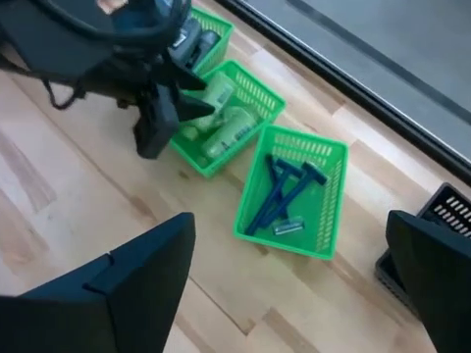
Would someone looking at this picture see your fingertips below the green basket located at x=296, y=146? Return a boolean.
True
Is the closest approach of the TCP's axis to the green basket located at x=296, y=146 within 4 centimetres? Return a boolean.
False
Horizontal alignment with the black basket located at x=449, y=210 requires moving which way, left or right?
right
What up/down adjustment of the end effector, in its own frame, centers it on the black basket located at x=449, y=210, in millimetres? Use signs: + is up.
-127
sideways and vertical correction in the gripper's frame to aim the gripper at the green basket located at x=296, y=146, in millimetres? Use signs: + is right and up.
27, -59
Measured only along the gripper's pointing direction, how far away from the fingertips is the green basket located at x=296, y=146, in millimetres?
314
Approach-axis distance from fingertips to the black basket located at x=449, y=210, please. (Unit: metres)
0.262
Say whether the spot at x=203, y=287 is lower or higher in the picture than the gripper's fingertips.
Lower
